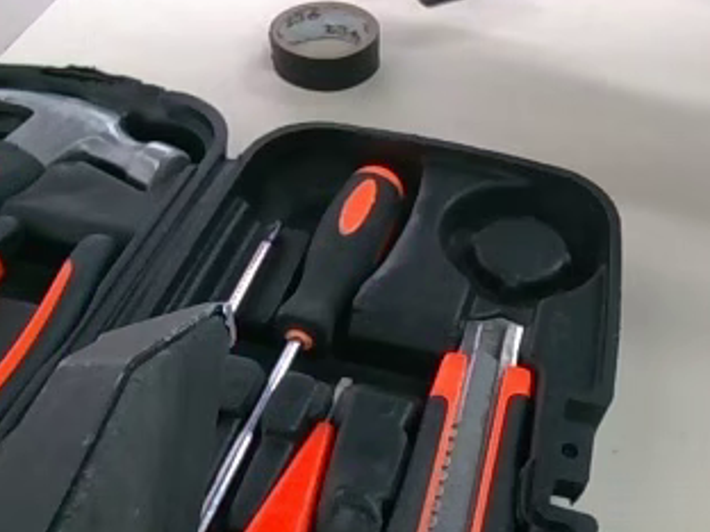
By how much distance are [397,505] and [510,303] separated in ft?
0.284

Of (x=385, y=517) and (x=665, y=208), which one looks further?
(x=665, y=208)

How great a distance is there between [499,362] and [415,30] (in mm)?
240

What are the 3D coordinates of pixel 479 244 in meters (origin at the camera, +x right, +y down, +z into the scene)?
(0.044, -0.007, 0.317)

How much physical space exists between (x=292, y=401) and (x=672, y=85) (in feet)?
0.864

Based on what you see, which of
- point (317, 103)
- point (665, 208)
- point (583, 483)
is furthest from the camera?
point (317, 103)

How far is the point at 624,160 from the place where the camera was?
381mm

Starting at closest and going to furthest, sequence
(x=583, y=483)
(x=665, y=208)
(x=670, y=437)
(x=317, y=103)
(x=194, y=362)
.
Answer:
(x=194, y=362)
(x=583, y=483)
(x=670, y=437)
(x=665, y=208)
(x=317, y=103)

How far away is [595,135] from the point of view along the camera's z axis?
0.395 m

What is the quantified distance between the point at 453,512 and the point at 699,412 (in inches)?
3.99

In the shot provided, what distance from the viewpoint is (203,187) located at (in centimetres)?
33.2

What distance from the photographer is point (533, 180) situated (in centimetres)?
33.1

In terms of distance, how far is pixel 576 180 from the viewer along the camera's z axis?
32.3cm

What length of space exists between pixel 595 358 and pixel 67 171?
0.656ft

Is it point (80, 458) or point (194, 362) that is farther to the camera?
point (194, 362)

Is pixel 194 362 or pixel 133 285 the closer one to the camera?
pixel 194 362

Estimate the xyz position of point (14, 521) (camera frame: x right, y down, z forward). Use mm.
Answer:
(-23, 17, 63)

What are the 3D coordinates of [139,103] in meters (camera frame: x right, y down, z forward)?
(-0.083, -0.064, 0.368)

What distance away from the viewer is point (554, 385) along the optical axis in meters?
0.265

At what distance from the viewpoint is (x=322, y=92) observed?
424 mm

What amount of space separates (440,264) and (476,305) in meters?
0.019

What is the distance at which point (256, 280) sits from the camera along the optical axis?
0.309 metres

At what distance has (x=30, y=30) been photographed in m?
0.467
